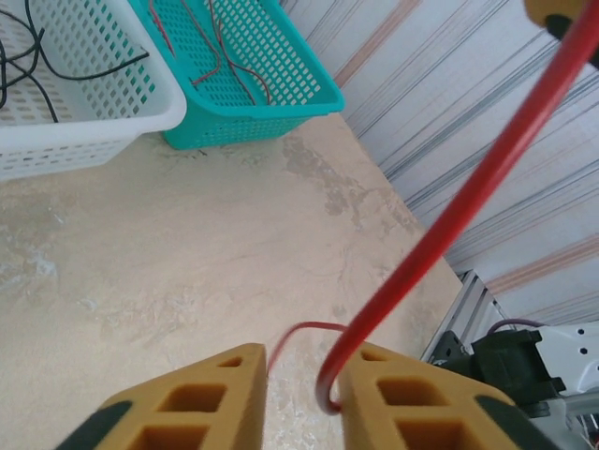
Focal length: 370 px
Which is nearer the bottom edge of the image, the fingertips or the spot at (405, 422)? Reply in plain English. The spot at (405, 422) is nearer the bottom of the image than the fingertips.
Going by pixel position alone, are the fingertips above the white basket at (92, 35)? No.
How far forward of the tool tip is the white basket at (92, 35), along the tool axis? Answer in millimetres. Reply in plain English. The approach depth from the fingertips to the white basket at (92, 35) is about 316 millimetres.
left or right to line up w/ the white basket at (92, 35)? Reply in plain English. Measured against the claw, the white basket at (92, 35) lies left.
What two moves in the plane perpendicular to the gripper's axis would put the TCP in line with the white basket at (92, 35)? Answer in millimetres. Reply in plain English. To line the gripper up with the white basket at (92, 35) in its own frame, it should move 197 millimetres to the left and 81 millimetres up.
